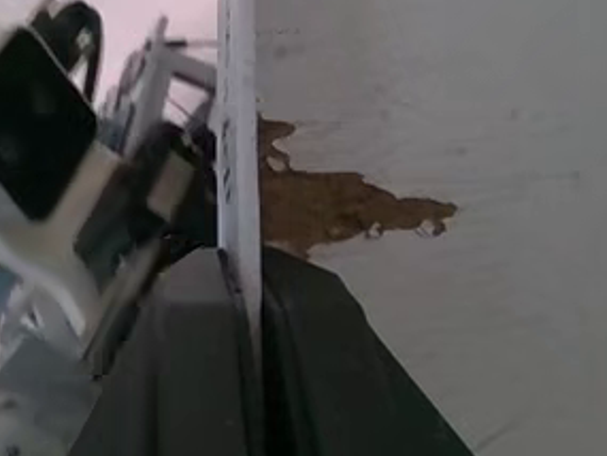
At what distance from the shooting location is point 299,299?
80 mm

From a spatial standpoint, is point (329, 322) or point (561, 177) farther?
point (561, 177)

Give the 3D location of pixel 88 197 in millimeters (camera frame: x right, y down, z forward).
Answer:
(-57, -8, 216)

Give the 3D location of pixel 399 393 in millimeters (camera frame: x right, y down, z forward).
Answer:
(8, 14, 73)

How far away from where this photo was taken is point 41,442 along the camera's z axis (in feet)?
0.921

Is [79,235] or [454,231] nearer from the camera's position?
[454,231]

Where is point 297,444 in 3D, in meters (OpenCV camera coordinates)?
(-0.001, 0.017, 0.067)

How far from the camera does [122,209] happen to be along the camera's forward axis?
217mm

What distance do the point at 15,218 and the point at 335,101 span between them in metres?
0.115

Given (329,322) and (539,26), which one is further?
(539,26)

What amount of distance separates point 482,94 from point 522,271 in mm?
28

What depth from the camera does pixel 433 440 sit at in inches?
2.76

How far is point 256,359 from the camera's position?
7.9cm

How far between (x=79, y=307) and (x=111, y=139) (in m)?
0.047

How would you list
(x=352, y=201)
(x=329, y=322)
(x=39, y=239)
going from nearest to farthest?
(x=329, y=322) → (x=352, y=201) → (x=39, y=239)

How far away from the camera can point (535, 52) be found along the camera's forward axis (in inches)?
5.51

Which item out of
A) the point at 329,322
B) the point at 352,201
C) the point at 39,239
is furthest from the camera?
the point at 39,239

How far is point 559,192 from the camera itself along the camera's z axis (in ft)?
0.442

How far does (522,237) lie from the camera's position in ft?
0.429

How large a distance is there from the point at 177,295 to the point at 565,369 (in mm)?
67

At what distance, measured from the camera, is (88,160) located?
8.69 inches

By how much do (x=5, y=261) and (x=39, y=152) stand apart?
33 millimetres

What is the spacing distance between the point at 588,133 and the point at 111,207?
122 millimetres
